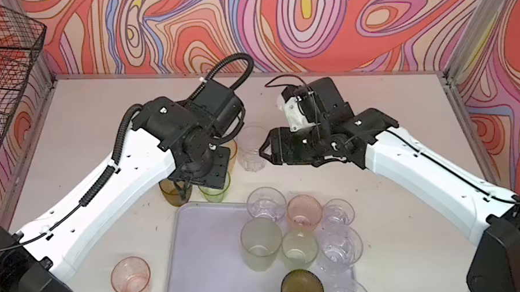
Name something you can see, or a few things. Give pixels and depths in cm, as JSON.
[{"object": "pink cup back row", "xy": [304, 211], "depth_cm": 92.3}, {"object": "small clear cup", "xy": [337, 212], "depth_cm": 89.8}, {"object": "pink cup near tray", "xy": [130, 276], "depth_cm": 86.2}]
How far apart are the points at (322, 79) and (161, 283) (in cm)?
52.4
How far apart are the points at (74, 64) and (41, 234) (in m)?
0.891
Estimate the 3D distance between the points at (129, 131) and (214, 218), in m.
0.485
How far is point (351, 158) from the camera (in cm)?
62.8
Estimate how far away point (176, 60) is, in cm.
123.2
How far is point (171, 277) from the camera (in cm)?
86.1
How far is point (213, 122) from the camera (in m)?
0.579
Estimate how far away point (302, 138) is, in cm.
73.2
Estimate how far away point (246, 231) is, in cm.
81.3
